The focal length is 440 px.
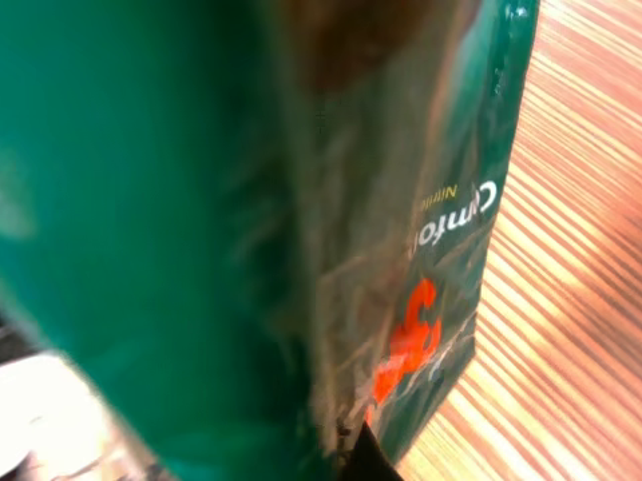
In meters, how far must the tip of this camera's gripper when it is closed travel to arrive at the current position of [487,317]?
0.179

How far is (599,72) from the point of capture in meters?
0.198

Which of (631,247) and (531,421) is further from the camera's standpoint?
(531,421)

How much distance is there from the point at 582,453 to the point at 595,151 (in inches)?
6.18

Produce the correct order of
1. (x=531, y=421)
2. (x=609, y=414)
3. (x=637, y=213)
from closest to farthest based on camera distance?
(x=637, y=213)
(x=609, y=414)
(x=531, y=421)

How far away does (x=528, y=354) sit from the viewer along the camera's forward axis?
237 mm

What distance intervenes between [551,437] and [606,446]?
25 millimetres

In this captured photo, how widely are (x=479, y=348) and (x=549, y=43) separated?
16.3cm

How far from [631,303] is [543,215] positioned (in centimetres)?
5.7

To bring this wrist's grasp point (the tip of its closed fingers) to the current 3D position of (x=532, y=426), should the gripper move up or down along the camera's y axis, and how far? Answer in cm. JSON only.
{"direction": "down", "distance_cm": 7.0}

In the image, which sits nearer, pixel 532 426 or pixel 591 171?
pixel 591 171

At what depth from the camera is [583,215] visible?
211 mm

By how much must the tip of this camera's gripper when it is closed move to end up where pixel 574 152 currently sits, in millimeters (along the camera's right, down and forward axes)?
(124, -77, 114)

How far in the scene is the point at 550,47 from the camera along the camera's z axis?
206mm

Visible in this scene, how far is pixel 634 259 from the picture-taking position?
20.3cm

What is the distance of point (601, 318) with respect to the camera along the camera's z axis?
215mm

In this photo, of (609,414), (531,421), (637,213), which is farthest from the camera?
(531,421)

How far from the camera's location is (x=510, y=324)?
240mm

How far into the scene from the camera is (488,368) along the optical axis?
25.1 cm

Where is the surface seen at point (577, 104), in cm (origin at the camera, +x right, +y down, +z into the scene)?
(12.0, -6.4, 20.5)

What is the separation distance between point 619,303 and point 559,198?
58 mm

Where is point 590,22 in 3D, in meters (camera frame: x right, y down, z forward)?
(0.122, -0.099, 0.196)

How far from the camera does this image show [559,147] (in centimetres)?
21.2

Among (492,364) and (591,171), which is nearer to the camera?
(591,171)

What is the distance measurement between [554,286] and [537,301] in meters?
0.012

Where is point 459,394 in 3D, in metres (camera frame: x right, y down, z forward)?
(0.084, 0.094, 0.264)
